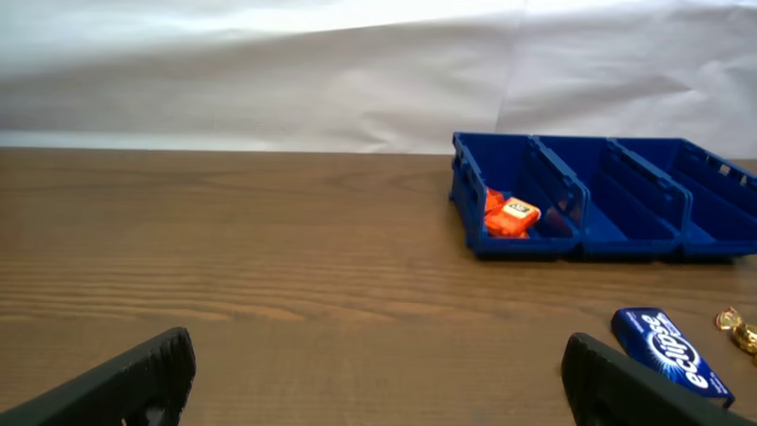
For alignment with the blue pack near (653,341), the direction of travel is right.
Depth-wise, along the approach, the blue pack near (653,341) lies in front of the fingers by 15.2 cm.
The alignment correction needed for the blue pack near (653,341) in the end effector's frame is 20.0 cm right and 13.5 cm down.
